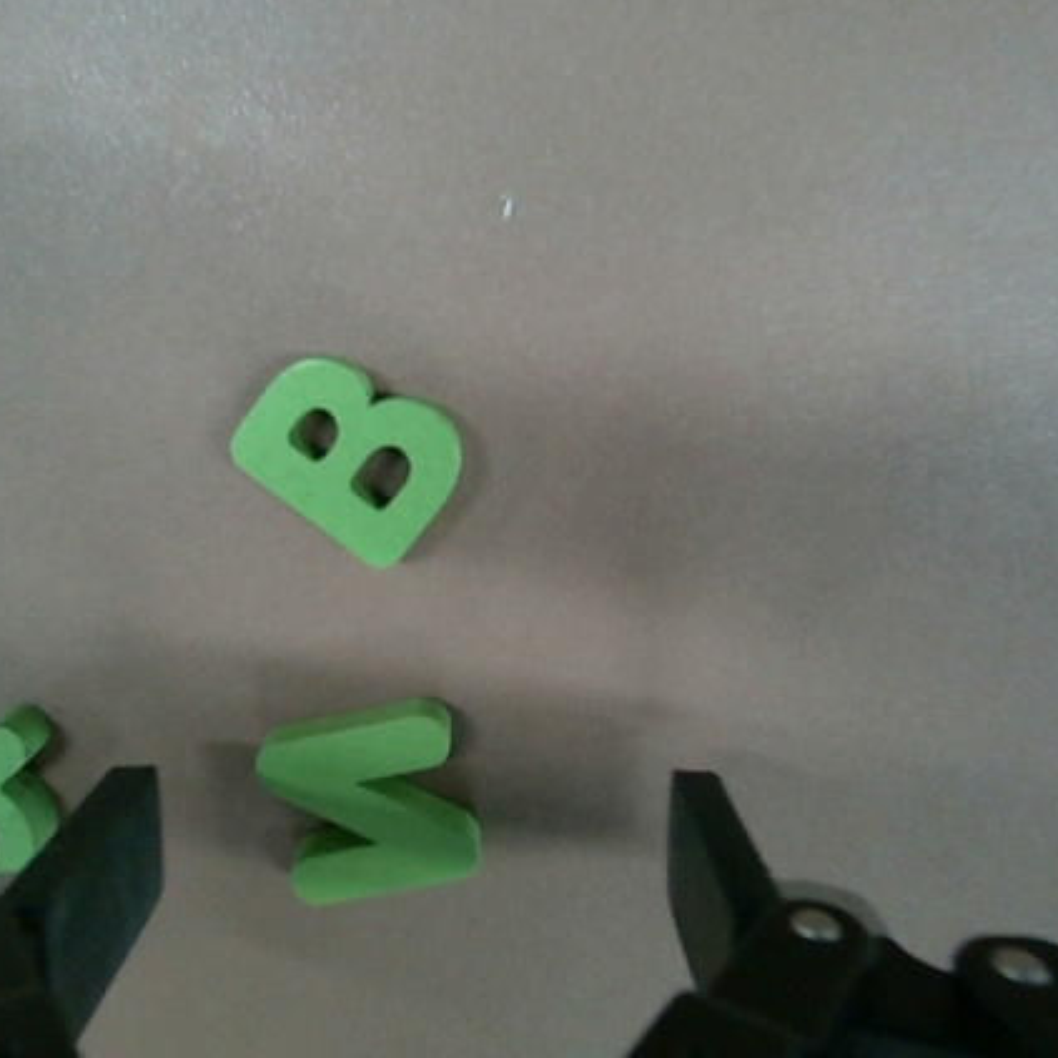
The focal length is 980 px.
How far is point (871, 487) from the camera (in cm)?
15.0
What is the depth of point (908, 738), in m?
0.158
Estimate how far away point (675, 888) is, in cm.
14.6
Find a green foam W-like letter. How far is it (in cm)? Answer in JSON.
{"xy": [397, 838], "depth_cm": 15.8}
